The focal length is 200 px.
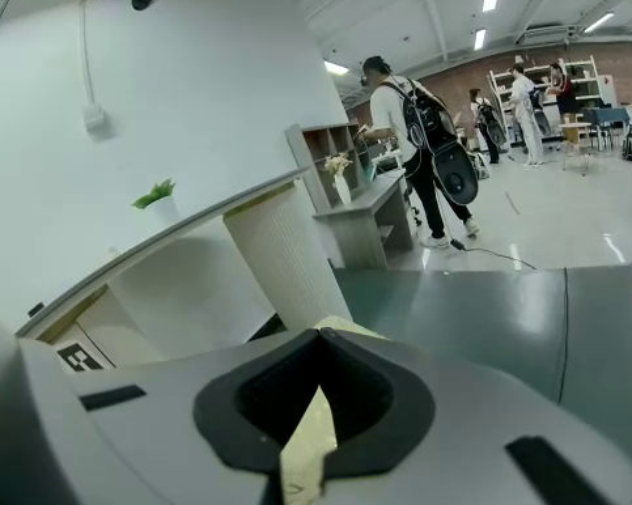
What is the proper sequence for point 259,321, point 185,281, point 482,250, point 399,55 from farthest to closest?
point 399,55
point 482,250
point 259,321
point 185,281

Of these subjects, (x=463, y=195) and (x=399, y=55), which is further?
(x=399, y=55)

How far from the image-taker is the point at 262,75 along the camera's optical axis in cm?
101.3

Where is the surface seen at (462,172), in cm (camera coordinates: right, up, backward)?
(107.1, 56.6, -117.1)

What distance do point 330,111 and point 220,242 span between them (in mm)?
1520

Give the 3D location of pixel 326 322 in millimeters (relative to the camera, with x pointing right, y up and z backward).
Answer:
(24, -165, -456)

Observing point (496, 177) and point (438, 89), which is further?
point (438, 89)

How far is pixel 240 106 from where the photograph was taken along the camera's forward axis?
931mm

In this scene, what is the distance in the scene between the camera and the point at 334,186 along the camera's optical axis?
136.4 centimetres

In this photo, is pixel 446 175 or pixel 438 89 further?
pixel 438 89

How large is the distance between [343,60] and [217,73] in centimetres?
356.6

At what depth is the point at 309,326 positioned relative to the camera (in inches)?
29.44

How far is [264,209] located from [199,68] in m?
1.00

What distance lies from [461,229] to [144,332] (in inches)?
97.15

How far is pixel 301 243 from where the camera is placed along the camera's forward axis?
65.1 cm

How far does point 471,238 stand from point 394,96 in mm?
1394

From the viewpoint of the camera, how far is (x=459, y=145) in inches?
44.02

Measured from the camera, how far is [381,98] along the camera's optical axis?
1.17 metres

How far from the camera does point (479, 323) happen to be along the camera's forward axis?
0.64 metres

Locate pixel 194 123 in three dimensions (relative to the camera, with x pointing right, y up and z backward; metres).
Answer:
(-0.605, 0.621, -0.765)

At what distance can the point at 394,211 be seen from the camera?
5.479ft

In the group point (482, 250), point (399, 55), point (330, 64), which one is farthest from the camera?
point (399, 55)

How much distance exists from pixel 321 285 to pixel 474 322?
64.3 cm
